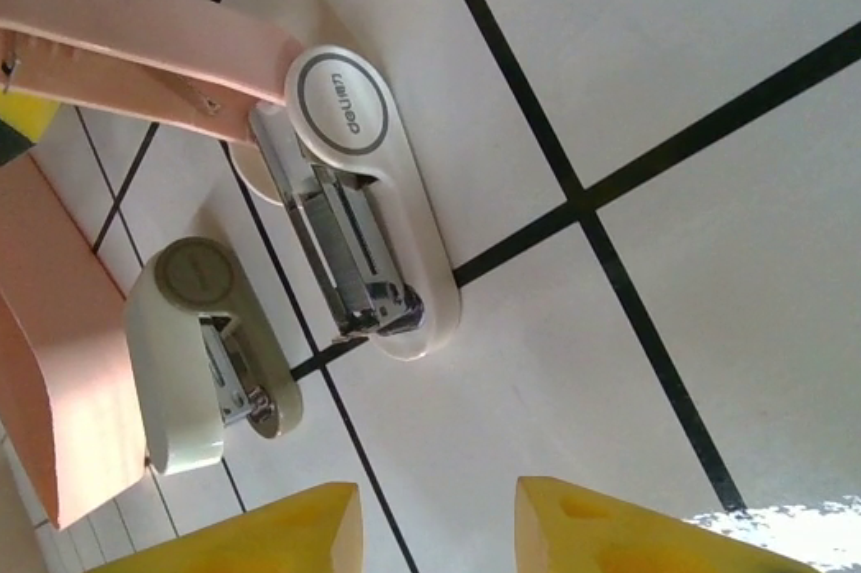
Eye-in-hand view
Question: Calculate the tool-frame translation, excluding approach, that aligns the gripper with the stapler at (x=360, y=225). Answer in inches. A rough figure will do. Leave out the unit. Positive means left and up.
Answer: [1, 1]

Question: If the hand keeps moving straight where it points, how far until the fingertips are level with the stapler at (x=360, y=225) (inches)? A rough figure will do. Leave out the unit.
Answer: 2

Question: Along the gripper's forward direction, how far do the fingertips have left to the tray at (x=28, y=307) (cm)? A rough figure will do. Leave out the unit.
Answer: 16

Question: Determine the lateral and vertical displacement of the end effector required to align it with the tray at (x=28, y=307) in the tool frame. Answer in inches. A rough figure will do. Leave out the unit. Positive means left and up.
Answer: [6, -2]

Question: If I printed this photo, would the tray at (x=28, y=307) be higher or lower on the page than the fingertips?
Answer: Higher.

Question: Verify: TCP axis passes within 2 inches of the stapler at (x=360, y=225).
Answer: Yes.

